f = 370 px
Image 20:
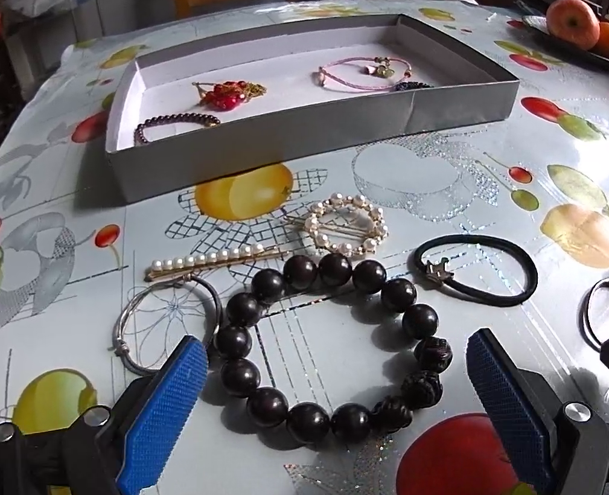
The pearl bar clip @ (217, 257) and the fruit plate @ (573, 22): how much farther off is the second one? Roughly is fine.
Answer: My estimate is 180mm.
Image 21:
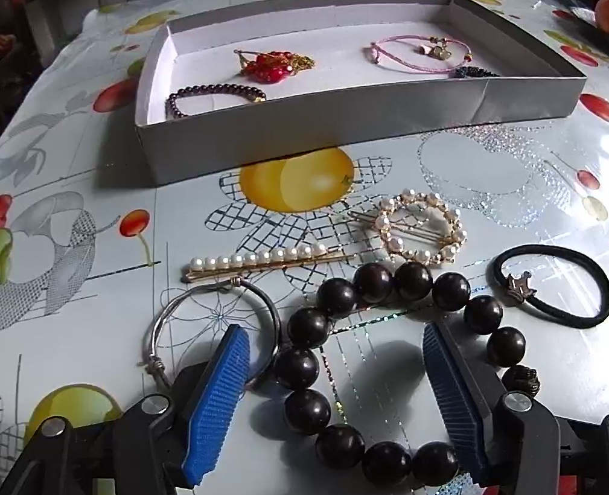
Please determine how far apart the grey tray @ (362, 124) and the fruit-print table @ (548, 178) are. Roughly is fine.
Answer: About 112mm.
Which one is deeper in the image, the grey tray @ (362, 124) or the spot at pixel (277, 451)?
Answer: The grey tray @ (362, 124) lies farther out.
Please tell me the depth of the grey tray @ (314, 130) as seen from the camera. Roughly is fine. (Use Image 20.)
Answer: It's about 212mm away.
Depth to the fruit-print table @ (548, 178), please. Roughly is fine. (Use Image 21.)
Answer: 176mm from the camera.
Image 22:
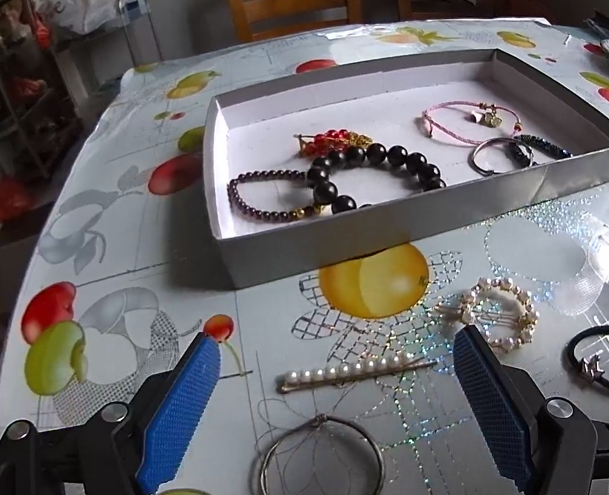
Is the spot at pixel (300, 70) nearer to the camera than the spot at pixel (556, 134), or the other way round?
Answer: the spot at pixel (556, 134)
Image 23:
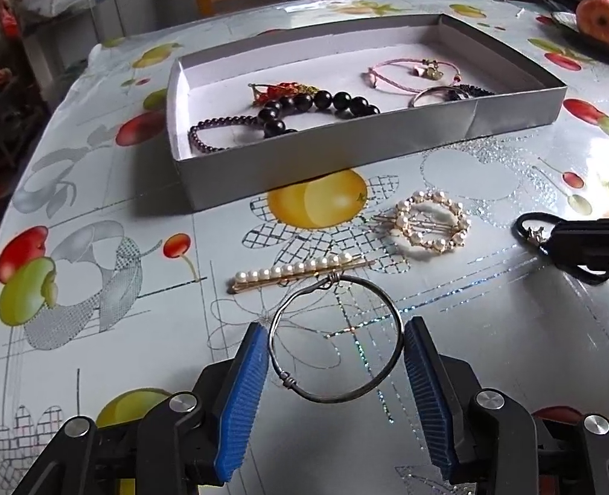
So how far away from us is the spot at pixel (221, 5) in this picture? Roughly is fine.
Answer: Looks like 984mm.
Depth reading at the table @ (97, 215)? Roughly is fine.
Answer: Estimated at 224mm.
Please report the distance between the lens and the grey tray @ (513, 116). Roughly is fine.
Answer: 227mm or so.
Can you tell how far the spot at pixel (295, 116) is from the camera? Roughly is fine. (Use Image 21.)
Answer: Roughly 171mm from the viewpoint.
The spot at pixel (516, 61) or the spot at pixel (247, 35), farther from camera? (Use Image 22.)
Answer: The spot at pixel (247, 35), it's more distant.
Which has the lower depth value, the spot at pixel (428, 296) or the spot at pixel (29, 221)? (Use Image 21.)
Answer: It looks like the spot at pixel (428, 296) is nearer.
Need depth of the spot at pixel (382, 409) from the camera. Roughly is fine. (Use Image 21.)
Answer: Maybe 112mm.
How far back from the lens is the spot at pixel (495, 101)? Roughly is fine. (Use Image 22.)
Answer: It's 299mm away.
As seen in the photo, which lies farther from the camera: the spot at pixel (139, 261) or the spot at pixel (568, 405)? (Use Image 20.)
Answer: The more distant is the spot at pixel (139, 261).
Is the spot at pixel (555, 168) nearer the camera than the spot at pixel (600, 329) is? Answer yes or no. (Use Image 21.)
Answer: No.
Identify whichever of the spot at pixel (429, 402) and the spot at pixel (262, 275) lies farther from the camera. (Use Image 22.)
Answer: The spot at pixel (262, 275) lies farther out.
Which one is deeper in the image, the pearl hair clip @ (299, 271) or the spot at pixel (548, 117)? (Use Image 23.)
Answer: Probably the spot at pixel (548, 117).
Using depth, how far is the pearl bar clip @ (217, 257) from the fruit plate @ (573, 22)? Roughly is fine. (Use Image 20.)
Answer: It comes to 562mm.
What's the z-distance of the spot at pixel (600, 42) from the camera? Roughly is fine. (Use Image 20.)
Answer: I'd estimate 364mm.
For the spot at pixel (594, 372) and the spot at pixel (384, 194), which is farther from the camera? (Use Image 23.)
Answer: The spot at pixel (384, 194).
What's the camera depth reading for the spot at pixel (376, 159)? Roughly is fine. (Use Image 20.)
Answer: Depth: 224mm.
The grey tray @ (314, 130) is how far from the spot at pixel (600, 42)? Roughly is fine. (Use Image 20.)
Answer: About 522mm.
